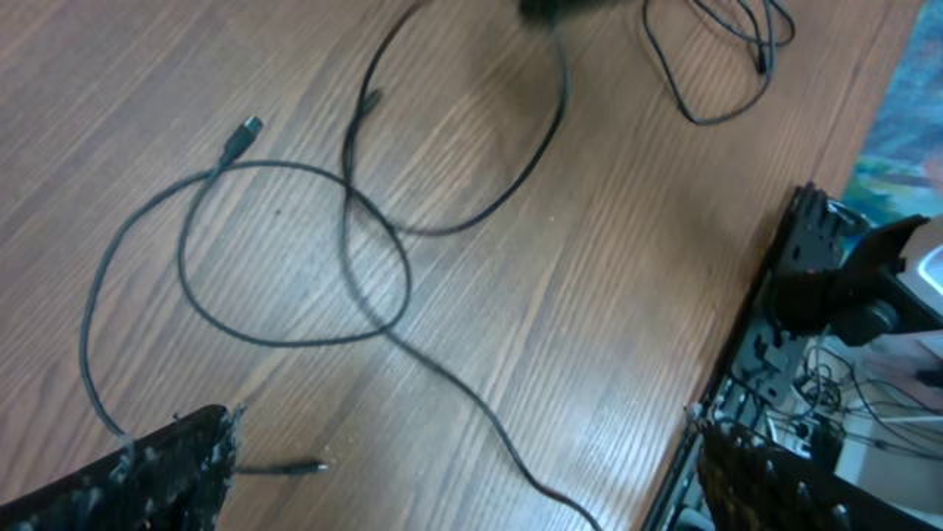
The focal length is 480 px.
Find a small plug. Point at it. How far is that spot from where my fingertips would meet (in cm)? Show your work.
Where the fingertips would meet: at (468, 436), depth: about 9.5 cm
Small plug: at (243, 134), depth: about 40.4 cm
Ahead = object depth - fingertip depth = 40.4 - 9.5 = 30.9 cm
Right of the fingertips: about -19.4 cm
Down from the fingertips: about -14.5 cm
Total distance = sqrt(ahead^2 + right^2 + down^2) = sqrt(30.9^2 + (-19.4)^2 + (-14.5)^2) = 39.3 cm
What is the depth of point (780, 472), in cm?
7.2
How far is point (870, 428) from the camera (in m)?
1.465
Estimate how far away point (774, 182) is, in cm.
54.5
